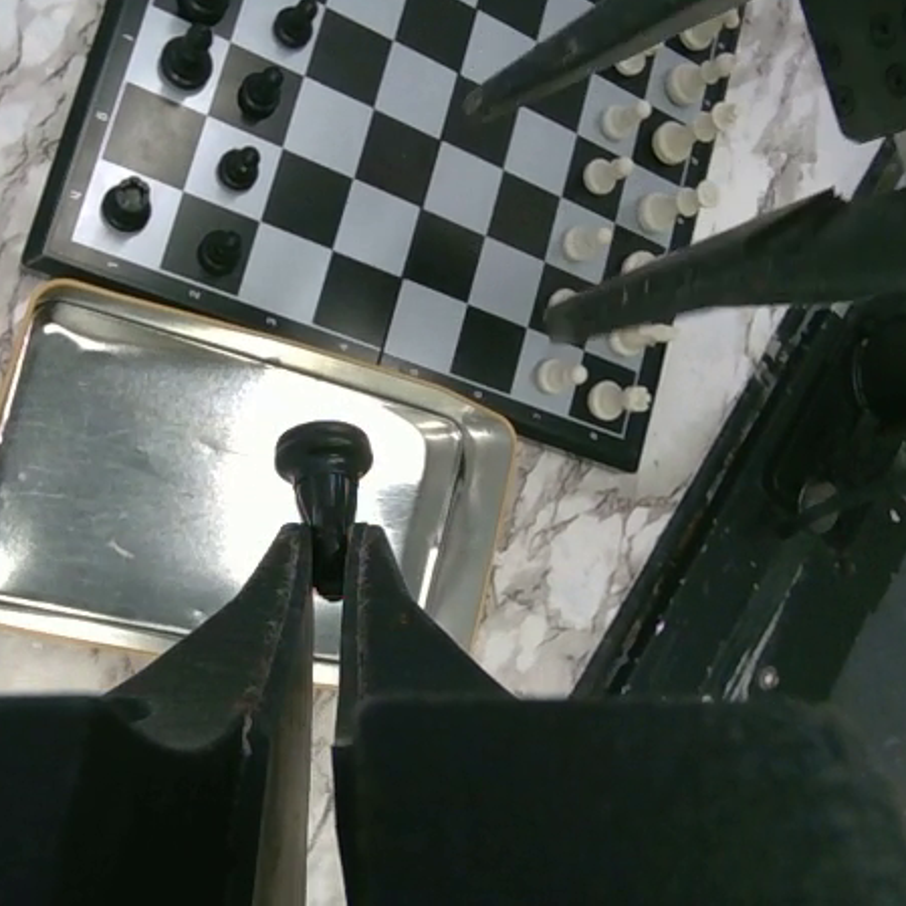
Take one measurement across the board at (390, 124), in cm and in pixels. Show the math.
True size ≈ 28.1 cm
Edges: (102, 28), (694, 225)
Size in the image = √((694 − 102)² + (225 − 28)²) = 624 px
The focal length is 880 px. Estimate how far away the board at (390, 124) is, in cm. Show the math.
Depth = focal length × true size ÷ size in the image = 880 × 28.1 ÷ 624 = 39.6 cm
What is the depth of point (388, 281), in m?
0.366
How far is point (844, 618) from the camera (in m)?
0.485
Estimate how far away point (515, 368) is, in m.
0.390
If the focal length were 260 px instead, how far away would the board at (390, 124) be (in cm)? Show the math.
Depth = focal length × true size ÷ size in the image = 260 × 28.1 ÷ 624 = 11.7 cm
